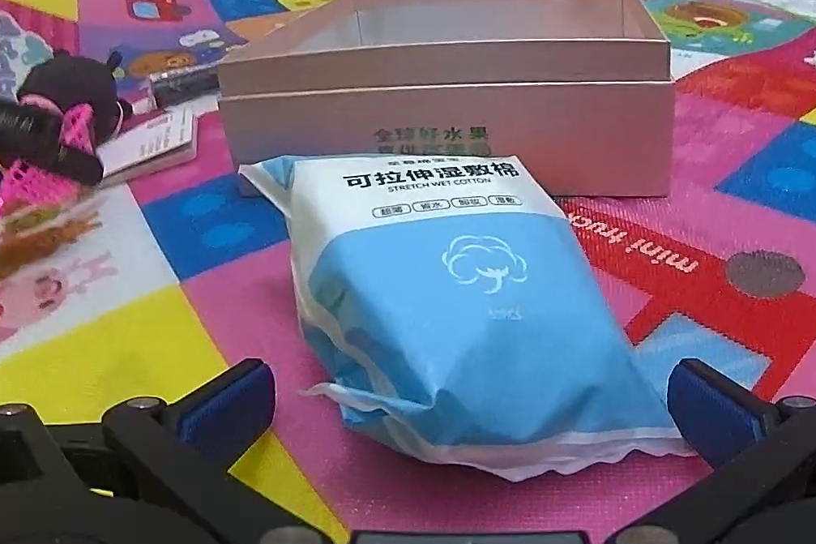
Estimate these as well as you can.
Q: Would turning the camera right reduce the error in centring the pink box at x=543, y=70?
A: Yes.
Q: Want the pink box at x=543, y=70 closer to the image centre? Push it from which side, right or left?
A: Right.
